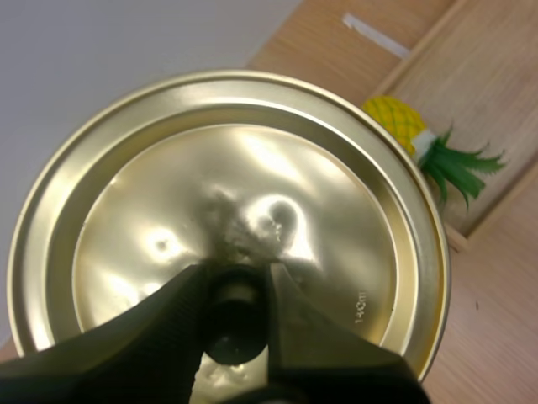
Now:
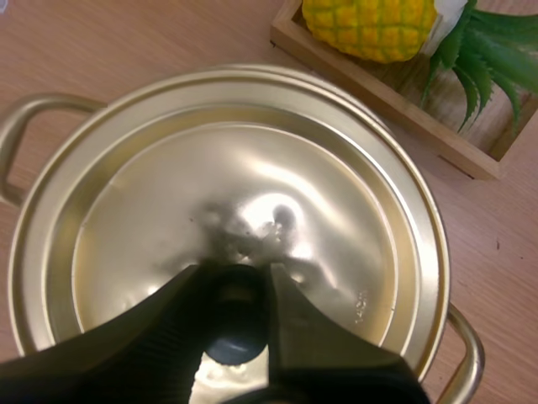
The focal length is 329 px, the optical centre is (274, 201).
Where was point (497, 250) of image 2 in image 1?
[476, 310]
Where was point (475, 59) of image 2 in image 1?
[438, 172]
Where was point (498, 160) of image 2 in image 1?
[468, 238]
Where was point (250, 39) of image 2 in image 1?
hidden
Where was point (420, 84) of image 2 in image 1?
hidden
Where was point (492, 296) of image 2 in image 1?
[471, 346]
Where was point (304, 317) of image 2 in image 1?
on the gripper
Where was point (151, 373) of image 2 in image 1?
on the gripper
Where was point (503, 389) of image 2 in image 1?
out of view
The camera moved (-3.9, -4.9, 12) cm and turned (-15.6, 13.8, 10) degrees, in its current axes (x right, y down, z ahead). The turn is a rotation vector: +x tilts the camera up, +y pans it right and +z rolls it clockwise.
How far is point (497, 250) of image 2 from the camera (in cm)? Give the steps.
In image 1: (476, 310)
Lens distortion: small
Corrected for the turn = (476, 310) rotated by (15.6, -13.8, -10) degrees = (380, 186)
Parallax in x = 380 − 497 = -117 px
Pixels from centre = 380 − 274 = 106 px
Depth = (focal length × move right − pixels from centre × move ahead) ÷ parallax = (329 × (-3.9) − 106 × 12) ÷ (-117) = (-1283.1 − 1272) ÷ (-117) = -2555.1 ÷ (-117) = 21.8 cm
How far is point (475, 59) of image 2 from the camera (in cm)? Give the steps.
In image 1: (438, 172)
Lens distortion: small
Corrected for the turn = (438, 172) rotated by (15.6, -13.8, -10) degrees = (341, 62)
Parallax in x = 341 − 475 = -134 px
Pixels from centre = 341 − 274 = 67 px
Depth = (focal length × move right − pixels from centre × move ahead) ÷ parallax = (329 × (-3.9) − 67 × 12) ÷ (-134) = (-1283.1 − 804) ÷ (-134) = -2087.1 ÷ (-134) = 15.6 cm
